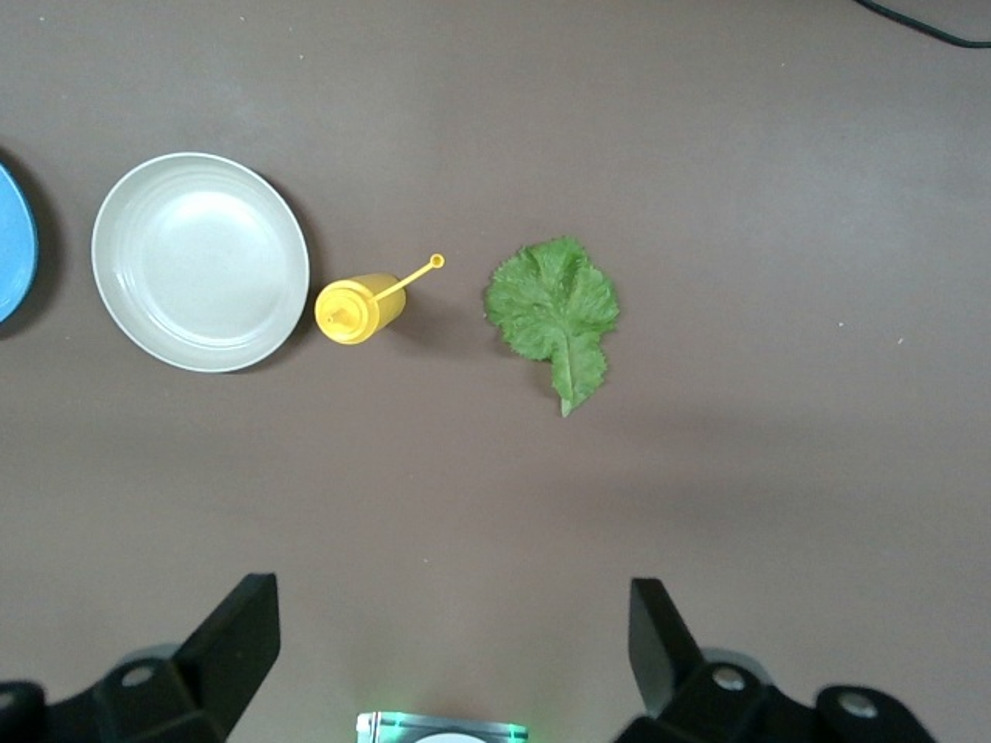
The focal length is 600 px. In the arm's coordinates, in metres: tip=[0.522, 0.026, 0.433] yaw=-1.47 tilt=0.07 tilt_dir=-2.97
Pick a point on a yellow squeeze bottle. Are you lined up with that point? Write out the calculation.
Yellow squeeze bottle: pixel (360, 307)
Going straight down, the gripper lands at: (481, 352)
Offset right in the picture: about -0.084 m
Offset up in the picture: about 0.057 m
Picture right, in the arm's axes = (cos(yaw), sin(yaw)) = (cos(-1.47), sin(-1.47)) = (0.101, -0.995)
Picture up, in the arm's axes = (-sin(yaw), cos(yaw)) = (0.995, 0.101)
Move = offset right * picture right + offset up * picture up = -0.084 * (0.101, -0.995) + 0.057 * (0.995, 0.101) = (0.048, 0.089) m
New position = tip + move = (0.522, 0.026) + (0.048, 0.089) = (0.570, 0.115) m
Distance to move = sqrt(0.048^2 + 0.089^2) = 0.101 m
Lined up (within 0.02 m)? 0.101 >= 0.02, so no
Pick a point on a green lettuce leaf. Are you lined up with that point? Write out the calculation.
Green lettuce leaf: pixel (556, 310)
Going straight down, the gripper lands at: (481, 352)
Offset right in the picture: about 0.072 m
Offset up in the picture: about 0.041 m
Picture right, in the arm's axes = (cos(yaw), sin(yaw)) = (cos(-1.47), sin(-1.47)) = (0.101, -0.995)
Picture up, in the arm's axes = (-sin(yaw), cos(yaw)) = (0.995, 0.101)
Move = offset right * picture right + offset up * picture up = 0.072 * (0.101, -0.995) + 0.041 * (0.995, 0.101) = (0.048, -0.067) m
New position = tip + move = (0.522, 0.026) + (0.048, -0.067) = (0.570, -0.041) m
Distance to move = sqrt(0.048^2 + (-0.067)^2) = 0.082 m
Lined up (within 0.02 m)? 0.082 >= 0.02, so no
